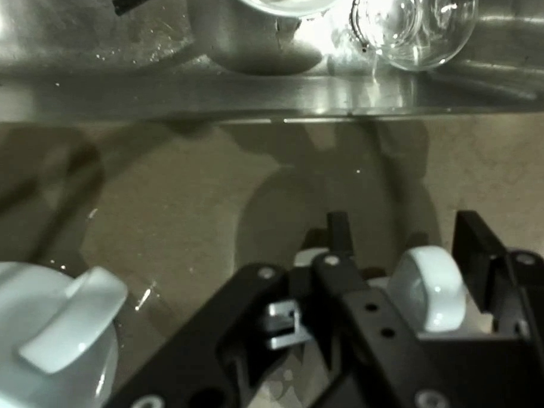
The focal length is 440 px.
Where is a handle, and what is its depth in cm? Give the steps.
Pixel: (97, 291)
Opposite edges: (60, 309), (97, 338)
Size in the image = √((97 - 60)² + (338 - 309)²) = 47 px
Real size ≈ 1.3 cm
Depth = focal length · real size / size in the image = 440 · 1.3 / 47 = 12.2 cm
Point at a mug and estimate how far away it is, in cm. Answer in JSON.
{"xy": [25, 319], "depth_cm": 14.2}
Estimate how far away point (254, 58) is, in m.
0.339
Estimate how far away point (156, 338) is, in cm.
19.8
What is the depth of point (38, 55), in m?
0.315
